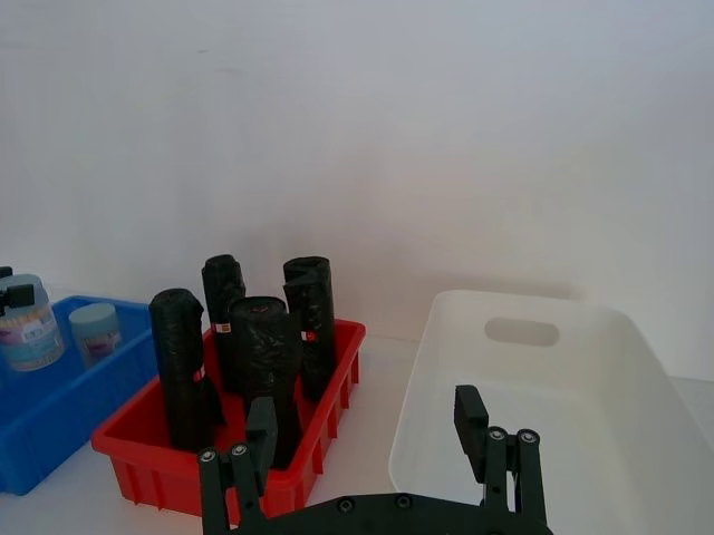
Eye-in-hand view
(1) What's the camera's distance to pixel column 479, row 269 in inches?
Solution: 21.6
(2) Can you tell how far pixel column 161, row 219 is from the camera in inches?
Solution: 25.9
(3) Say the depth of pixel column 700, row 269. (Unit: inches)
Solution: 18.7
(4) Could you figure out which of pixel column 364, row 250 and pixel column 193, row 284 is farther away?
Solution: pixel column 193, row 284
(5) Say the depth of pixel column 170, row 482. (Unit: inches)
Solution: 13.6
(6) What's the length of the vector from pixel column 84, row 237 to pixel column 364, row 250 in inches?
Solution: 18.7
